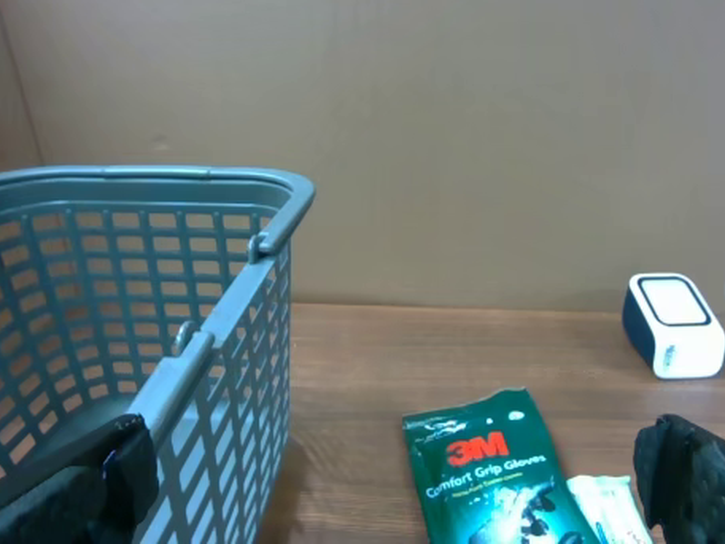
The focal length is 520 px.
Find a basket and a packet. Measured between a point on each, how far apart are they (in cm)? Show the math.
Basket: at (75, 266), depth ~ 50.3 cm
Packet: at (492, 489), depth ~ 44.4 cm
Offset across the image ~ 44.2 cm
Depth offset = 50.3 - 44.4 = 5.9 cm
Total distance = sqrt(offset across the image**2 + depth offset**2) = sqrt(44.2**2 + 5.9**2) = 44.6 cm
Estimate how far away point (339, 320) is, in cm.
75.0
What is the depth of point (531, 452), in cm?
47.2
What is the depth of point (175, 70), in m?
0.67
